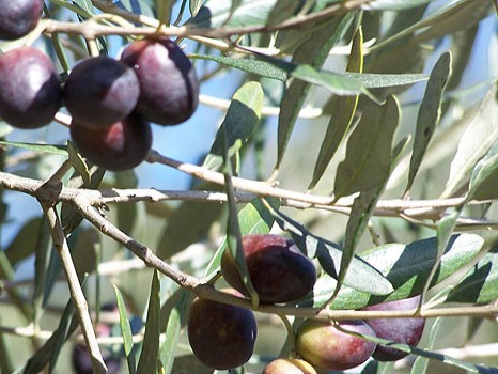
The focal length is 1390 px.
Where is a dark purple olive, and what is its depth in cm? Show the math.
Position in the image: (271, 268)
Edge pixels: (223, 255), (315, 279)
Apparent size = √((315 − 223)² + (279 − 255)²) = 95 px
Physical size ≈ 2.1 cm
Distance from the camera = focal length × physical size / apparent size = 1390 × 2.1 / 95 = 30.7 cm
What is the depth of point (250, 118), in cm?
34.6
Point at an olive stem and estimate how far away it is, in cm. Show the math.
Position in the image: (290, 336)
Edge pixels: (283, 314), (295, 357)
Apparent size = √((295 − 283)² + (357 − 314)²) = 45 px
Physical size ≈ 1.1 cm
Distance from the camera = focal length × physical size / apparent size = 1390 × 1.1 / 45 = 34.0 cm
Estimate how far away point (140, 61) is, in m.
0.284
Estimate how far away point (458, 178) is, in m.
0.377
